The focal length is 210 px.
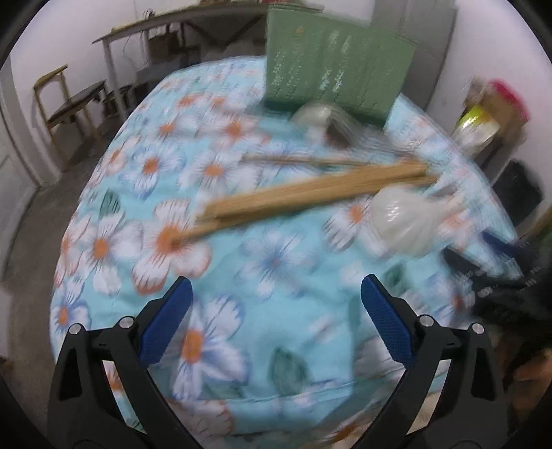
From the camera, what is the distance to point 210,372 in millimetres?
86

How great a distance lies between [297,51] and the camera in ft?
0.596

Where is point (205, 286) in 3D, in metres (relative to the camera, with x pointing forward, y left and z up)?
(0.113, 0.042, -0.038)

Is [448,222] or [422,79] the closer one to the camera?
[448,222]

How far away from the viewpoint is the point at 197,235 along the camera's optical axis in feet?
0.430

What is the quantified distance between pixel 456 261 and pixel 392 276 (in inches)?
3.04

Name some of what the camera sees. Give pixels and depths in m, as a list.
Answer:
- holder [331,76]: 0.206 m

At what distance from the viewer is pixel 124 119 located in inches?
37.85

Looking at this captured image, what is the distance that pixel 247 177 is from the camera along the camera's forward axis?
163 millimetres

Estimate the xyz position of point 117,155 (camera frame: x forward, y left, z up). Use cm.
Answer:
(16.8, 16.7, 6.7)

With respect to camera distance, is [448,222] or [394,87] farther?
[394,87]

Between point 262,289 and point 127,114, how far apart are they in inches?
75.46

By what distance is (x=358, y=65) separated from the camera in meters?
0.190

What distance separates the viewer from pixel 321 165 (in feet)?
0.600

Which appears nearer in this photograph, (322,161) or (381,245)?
(381,245)

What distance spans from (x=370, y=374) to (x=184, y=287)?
0.115m

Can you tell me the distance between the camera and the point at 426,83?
1382 mm

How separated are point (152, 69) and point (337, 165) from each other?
1329 millimetres
